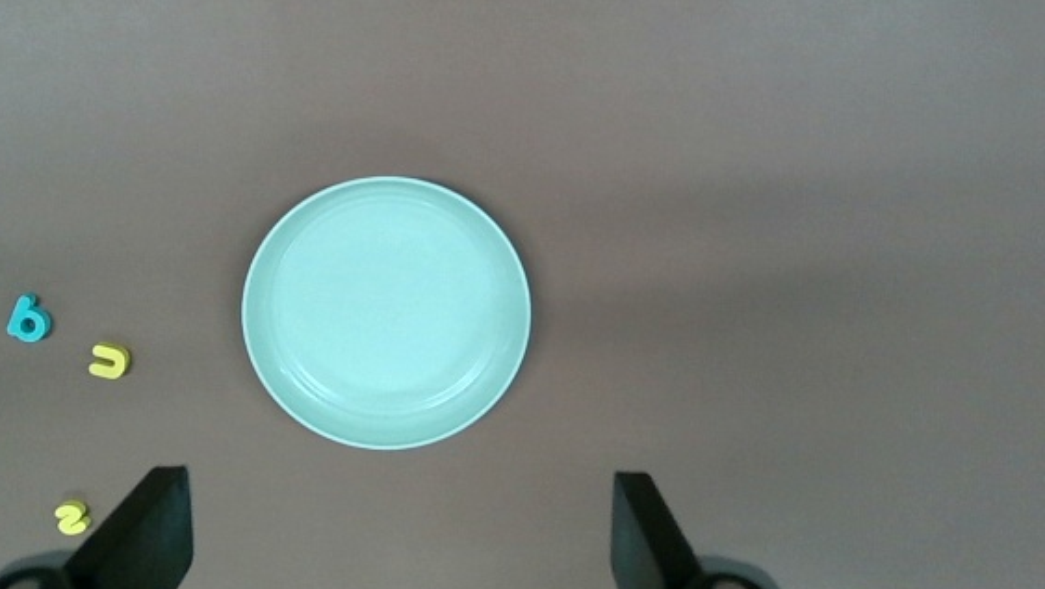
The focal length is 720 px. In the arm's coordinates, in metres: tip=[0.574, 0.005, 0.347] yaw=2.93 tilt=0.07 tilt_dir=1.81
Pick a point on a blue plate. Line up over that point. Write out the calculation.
Blue plate: pixel (387, 301)
Going straight down, the gripper lands at: (419, 221)
Error right in the image ≈ -0.024 m
Error up in the image ≈ -0.059 m
Image right, in the arm's axes = (cos(yaw), sin(yaw)) = (cos(2.93), sin(2.93)) = (-0.978, 0.210)
Image up, in the arm's axes = (-sin(yaw), cos(yaw)) = (-0.210, -0.978)
Move = error right · image right + error up · image up = -0.024 · (-0.978, 0.210) + (-0.059) · (-0.210, -0.978) = (0.036, 0.053) m
Target = tip + move = (0.574, 0.005) + (0.036, 0.053) = (0.610, 0.058) m
Length of the move = √(0.036² + 0.053²) = 0.064 m
Lined up before the move (within 0.02 m)? 0.064 ≥ 0.02, so no
